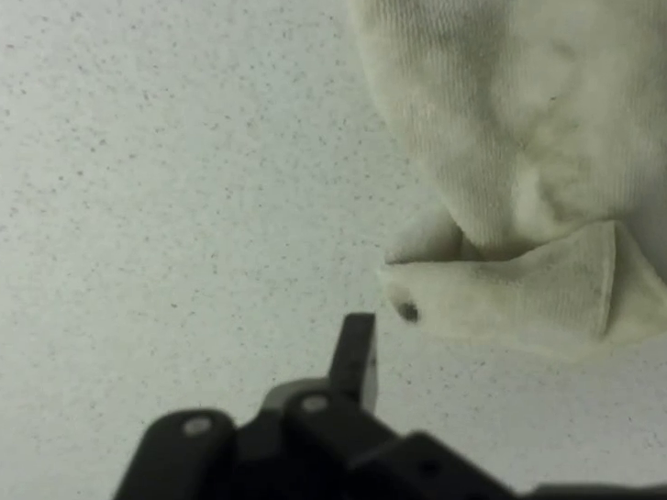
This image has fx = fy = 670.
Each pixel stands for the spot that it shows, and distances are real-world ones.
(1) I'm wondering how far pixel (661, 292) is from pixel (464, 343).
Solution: 127 millimeters
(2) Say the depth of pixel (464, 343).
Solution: 367 millimeters
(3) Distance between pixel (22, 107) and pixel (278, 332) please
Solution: 162 millimeters
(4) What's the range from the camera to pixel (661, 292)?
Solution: 262 millimeters
